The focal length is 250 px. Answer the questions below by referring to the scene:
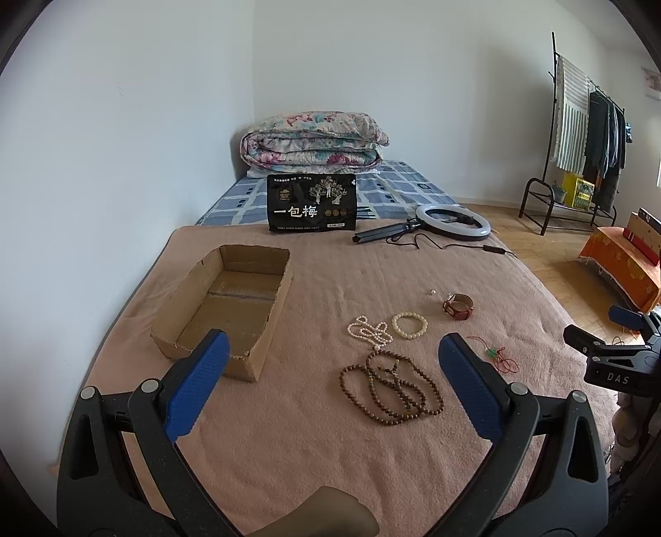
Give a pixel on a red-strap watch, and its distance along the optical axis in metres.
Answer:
(457, 307), 0.432 metres

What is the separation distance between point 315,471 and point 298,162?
1234 mm

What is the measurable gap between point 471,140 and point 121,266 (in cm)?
216.4

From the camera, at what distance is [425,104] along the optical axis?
1471mm

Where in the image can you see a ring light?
(452, 221)

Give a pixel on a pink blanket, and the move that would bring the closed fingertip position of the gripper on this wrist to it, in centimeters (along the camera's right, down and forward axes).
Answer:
(314,446), offset (-2.0, 18.3, 10.9)

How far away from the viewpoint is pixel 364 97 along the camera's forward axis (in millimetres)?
1444

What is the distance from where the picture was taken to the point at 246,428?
0.253m

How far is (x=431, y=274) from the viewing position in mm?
524

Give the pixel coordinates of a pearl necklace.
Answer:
(370,329)

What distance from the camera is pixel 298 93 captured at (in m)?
1.405

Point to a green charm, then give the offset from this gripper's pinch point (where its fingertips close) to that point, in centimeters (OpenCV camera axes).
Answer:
[492,352], offset (26.4, 11.6, 20.7)

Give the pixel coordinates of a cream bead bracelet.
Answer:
[410,325]

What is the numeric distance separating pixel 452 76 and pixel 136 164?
6.406 ft

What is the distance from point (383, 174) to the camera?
1.332m

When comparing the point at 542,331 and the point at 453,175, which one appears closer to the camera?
the point at 542,331

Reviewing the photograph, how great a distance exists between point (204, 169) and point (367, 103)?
1.191 metres

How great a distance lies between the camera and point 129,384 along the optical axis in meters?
0.268

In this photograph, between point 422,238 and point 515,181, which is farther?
point 515,181

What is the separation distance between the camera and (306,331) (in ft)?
1.296

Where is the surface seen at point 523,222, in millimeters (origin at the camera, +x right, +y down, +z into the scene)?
(1559, -307, 1630)

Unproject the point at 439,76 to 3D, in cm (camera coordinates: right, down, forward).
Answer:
(76.6, -131.3, 134.2)

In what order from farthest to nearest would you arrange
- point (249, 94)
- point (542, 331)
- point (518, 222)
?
point (518, 222), point (249, 94), point (542, 331)
